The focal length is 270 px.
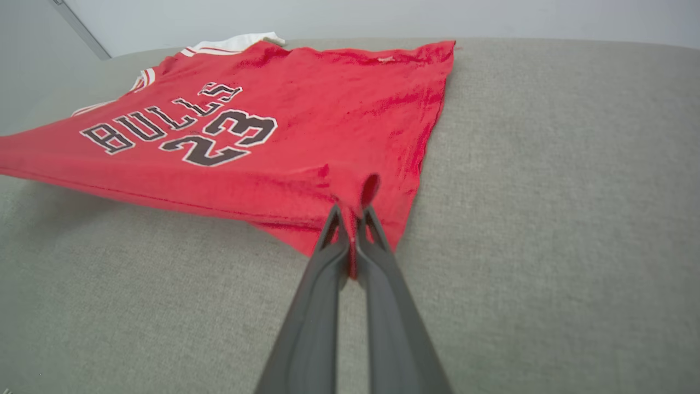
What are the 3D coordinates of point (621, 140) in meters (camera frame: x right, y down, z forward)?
(0.217, -0.041, 0.202)

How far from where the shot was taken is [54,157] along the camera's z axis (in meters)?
0.203

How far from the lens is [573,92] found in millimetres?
242

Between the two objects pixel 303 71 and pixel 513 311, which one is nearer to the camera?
pixel 513 311

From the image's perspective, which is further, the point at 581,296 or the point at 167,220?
the point at 167,220

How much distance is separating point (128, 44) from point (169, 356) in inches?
38.59

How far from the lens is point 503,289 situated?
15.4cm

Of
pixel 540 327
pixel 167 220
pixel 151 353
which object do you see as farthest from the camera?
pixel 167 220

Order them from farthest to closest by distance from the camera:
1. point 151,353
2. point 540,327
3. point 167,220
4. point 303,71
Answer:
point 303,71 > point 167,220 > point 151,353 > point 540,327

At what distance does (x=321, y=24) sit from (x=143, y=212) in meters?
0.518

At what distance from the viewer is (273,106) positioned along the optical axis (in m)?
0.283

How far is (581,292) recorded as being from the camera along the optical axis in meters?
0.146

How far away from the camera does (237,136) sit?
256mm

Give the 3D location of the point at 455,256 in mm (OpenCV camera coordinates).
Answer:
(67, 40, 168)

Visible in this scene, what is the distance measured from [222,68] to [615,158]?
0.429m

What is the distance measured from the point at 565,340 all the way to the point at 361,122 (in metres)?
0.210

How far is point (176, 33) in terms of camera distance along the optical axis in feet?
2.254

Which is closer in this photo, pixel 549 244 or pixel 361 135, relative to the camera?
pixel 549 244

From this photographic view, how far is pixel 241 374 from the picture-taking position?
156mm

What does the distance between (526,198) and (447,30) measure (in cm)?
45.5

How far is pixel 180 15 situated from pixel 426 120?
0.736 meters

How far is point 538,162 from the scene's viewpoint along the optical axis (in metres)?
0.199

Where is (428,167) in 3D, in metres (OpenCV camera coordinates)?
(0.063, -0.020, 0.209)
